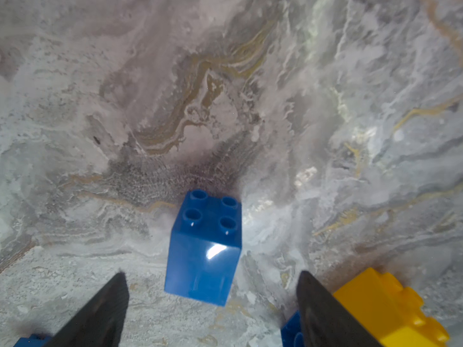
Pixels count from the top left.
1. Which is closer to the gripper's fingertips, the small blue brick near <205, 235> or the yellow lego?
small blue brick
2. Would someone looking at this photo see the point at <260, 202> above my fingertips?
yes
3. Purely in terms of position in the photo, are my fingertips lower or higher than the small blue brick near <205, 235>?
lower
